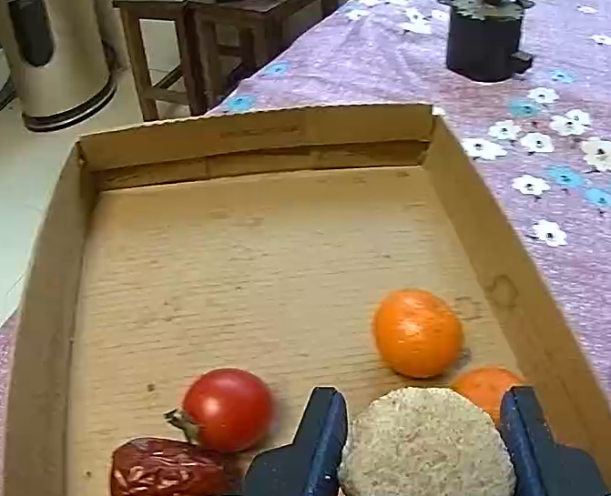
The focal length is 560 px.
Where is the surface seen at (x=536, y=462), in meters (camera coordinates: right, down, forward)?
(0.038, 0.037, 0.085)

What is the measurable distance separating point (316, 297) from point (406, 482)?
0.529 feet

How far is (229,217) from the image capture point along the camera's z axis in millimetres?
290

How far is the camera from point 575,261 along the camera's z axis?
265mm

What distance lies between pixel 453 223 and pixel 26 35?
179.4 centimetres

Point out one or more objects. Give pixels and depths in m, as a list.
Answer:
- round beige slice (427, 481): 0.090 m
- cardboard tray (49, 299): 0.225 m

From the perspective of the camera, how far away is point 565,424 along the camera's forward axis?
19.2 centimetres

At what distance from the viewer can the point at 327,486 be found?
93 millimetres

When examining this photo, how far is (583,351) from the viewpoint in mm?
187

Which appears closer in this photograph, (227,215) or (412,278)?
(412,278)

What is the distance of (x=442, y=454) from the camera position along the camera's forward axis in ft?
0.304

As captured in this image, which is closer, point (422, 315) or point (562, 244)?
point (422, 315)

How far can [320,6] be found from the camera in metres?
1.482

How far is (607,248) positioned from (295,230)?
0.547 ft

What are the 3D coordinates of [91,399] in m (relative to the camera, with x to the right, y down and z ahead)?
(-0.090, 0.060, 0.215)

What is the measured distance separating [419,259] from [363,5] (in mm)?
322

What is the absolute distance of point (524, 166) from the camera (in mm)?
323

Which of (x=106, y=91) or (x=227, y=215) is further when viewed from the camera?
(x=106, y=91)
